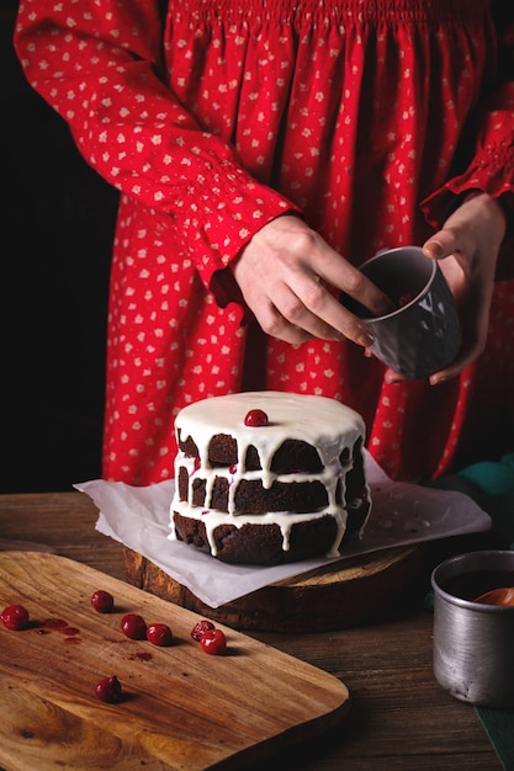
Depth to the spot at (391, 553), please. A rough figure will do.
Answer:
~1.3 m.
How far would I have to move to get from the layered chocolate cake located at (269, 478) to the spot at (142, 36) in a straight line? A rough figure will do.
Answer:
~0.5 m.
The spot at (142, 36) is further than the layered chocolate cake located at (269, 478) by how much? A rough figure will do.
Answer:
~0.2 m.
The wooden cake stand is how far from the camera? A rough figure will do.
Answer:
~1.2 m.
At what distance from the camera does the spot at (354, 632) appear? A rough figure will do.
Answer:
~1.2 m.
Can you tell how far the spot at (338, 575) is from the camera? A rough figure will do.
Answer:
~1.2 m.
